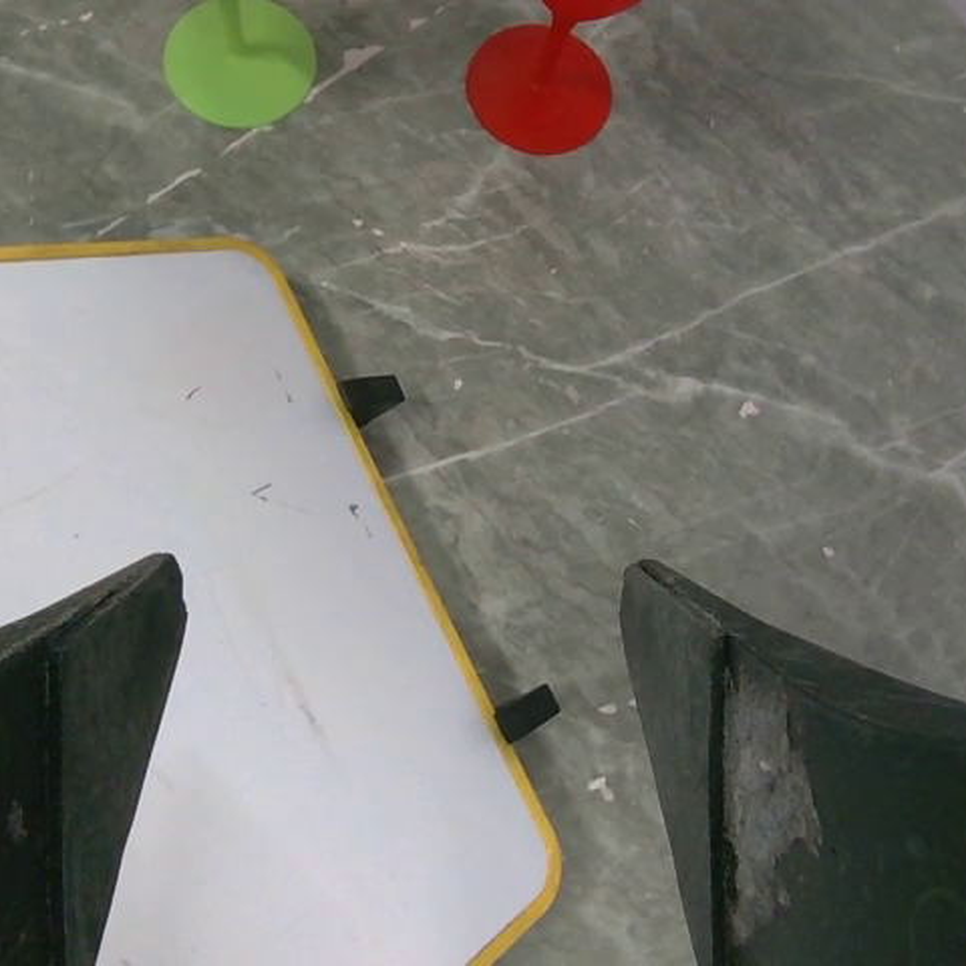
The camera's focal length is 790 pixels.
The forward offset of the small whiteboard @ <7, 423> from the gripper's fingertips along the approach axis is 9 cm.
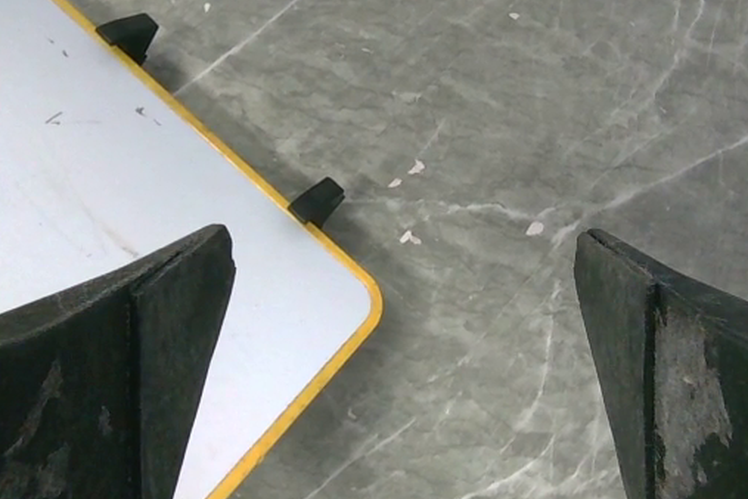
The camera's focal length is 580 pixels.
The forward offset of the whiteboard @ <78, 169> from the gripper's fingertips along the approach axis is 9 cm.
